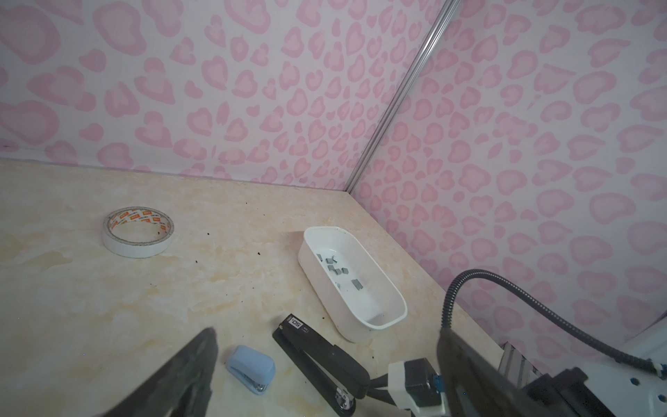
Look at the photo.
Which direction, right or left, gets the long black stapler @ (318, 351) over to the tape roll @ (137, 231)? left
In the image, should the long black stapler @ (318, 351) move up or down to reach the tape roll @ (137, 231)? up
